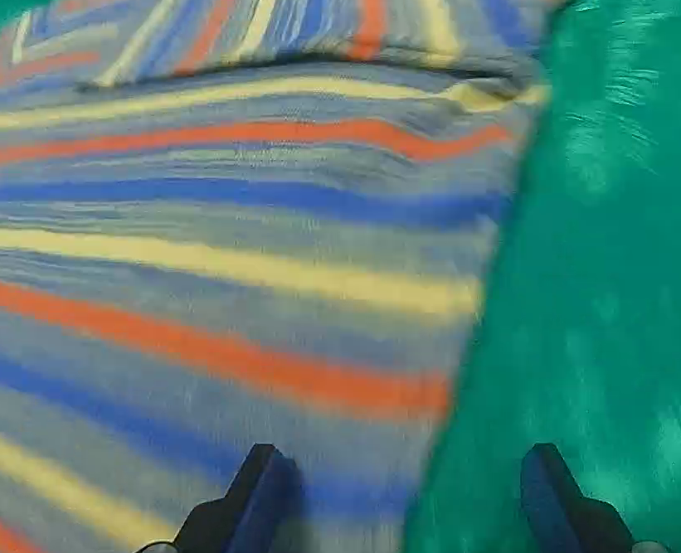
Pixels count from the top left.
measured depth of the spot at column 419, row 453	0.105m.
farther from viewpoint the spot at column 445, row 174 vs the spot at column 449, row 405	The spot at column 445, row 174.
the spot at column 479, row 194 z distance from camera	0.128m.
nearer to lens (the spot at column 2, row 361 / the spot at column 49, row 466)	The spot at column 49, row 466.
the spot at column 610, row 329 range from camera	0.108m.
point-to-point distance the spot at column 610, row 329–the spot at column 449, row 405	0.043m.
